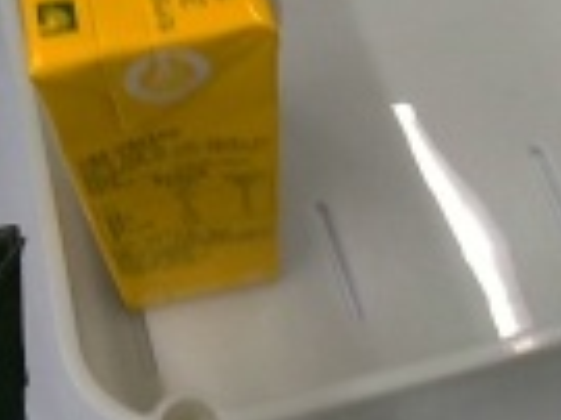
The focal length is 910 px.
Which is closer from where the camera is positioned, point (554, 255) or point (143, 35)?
point (143, 35)

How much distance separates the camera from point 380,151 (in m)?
0.261

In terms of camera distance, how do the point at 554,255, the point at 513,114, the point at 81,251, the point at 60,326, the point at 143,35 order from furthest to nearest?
the point at 513,114 > the point at 554,255 > the point at 81,251 > the point at 60,326 > the point at 143,35

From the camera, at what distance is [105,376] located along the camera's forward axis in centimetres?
19.8

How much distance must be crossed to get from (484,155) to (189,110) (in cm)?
12.4

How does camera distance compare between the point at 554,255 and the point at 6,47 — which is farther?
the point at 6,47

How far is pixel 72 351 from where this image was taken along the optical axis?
0.192 meters

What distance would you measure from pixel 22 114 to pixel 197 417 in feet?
0.393

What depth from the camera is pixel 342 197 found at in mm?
254

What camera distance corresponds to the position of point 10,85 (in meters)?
0.270

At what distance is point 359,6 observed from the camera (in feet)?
0.933

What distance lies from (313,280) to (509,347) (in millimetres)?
60

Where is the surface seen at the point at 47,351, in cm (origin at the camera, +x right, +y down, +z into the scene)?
(-6.1, 3.7, 23.3)

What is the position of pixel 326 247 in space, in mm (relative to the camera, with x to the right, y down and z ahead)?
(12, 10, 247)

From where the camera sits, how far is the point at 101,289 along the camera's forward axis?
0.220 metres

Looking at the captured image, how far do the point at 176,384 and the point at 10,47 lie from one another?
0.120 m

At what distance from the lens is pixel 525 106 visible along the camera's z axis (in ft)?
0.883

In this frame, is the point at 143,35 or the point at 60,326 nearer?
the point at 143,35

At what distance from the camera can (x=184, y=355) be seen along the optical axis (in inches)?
9.11

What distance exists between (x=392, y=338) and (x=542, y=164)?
6.9 cm

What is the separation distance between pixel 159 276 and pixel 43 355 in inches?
1.68

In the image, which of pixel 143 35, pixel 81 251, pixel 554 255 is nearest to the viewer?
pixel 143 35

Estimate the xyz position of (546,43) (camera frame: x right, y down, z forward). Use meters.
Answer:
(0.079, -0.050, 0.280)
